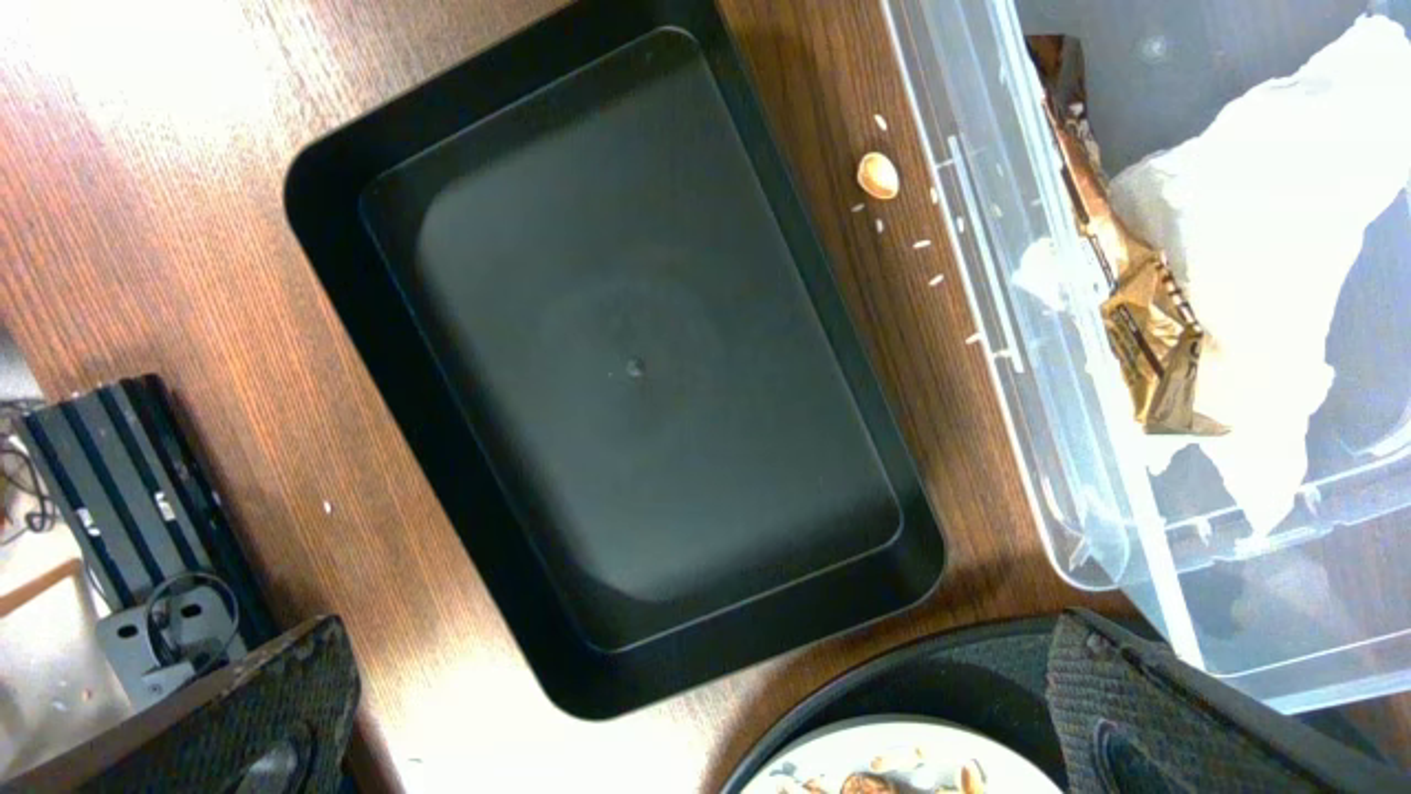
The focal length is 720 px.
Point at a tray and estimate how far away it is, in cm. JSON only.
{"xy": [552, 221], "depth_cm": 31.4}
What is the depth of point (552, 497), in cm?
34.0
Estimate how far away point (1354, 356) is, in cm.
30.4
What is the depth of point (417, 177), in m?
0.314
